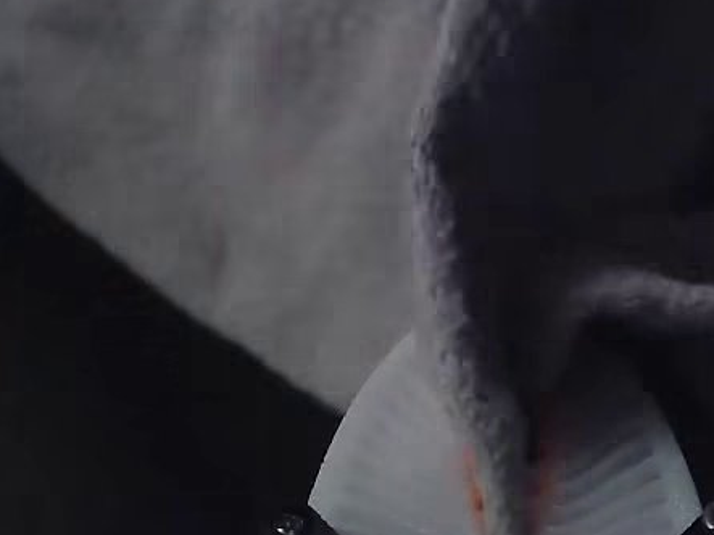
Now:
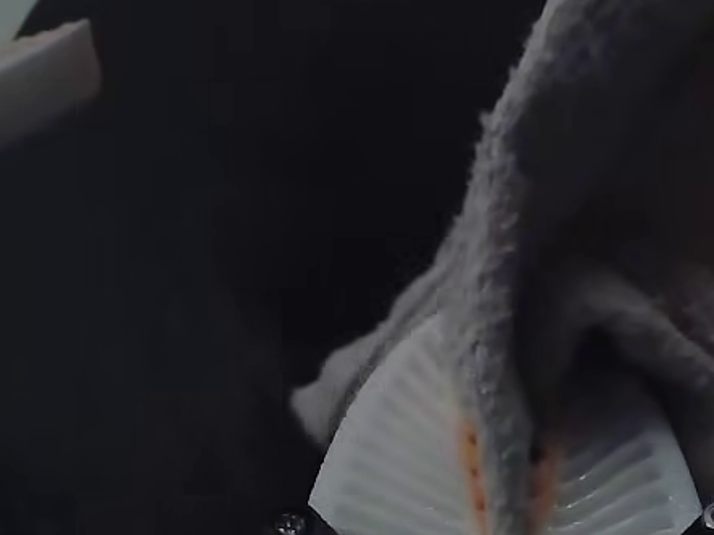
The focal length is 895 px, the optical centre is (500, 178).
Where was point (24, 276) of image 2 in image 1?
out of view
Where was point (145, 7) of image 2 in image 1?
out of view
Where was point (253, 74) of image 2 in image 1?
out of view
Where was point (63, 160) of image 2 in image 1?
out of view
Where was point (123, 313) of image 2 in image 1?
out of view
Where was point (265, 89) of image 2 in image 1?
out of view
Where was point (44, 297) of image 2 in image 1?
out of view
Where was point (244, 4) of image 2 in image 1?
out of view
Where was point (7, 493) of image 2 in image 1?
out of view
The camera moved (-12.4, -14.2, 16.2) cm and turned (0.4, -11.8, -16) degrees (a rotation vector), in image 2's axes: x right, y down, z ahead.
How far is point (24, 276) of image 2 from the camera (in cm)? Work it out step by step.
Same point in image 1: out of view, so can't triangulate
Estimated depth ≈ 29.7 cm
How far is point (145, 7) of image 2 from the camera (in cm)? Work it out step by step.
Same point in image 1: out of view, so can't triangulate
Estimated depth ≈ 32.0 cm
